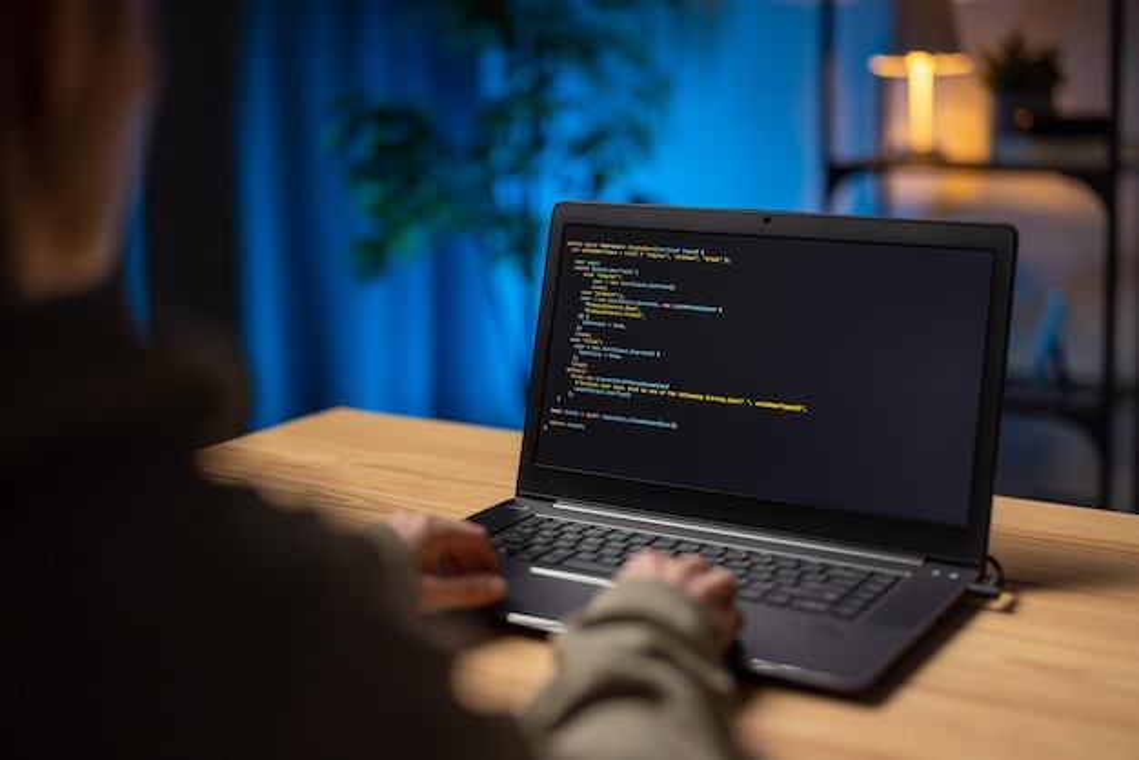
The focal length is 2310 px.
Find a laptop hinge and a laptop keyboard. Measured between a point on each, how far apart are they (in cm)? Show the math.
Laptop hinge: at (737, 535), depth ≈ 176.7 cm
Laptop keyboard: at (743, 562), depth ≈ 169.7 cm
Offset in the image plane ≈ 1.5 cm
Depth offset = 176.7 - 169.7 = 7.0 cm
Straight-line distance = √(offset in the image plane² + depth offset²) = √(1.5² + 7.0²) = 7.2 cm
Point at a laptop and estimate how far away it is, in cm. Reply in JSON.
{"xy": [766, 420], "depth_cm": 177.2}
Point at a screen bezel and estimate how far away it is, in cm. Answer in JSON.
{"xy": [757, 508], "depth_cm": 176.7}
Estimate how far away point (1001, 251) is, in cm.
170.3
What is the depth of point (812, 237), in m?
1.776
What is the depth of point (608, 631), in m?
1.431
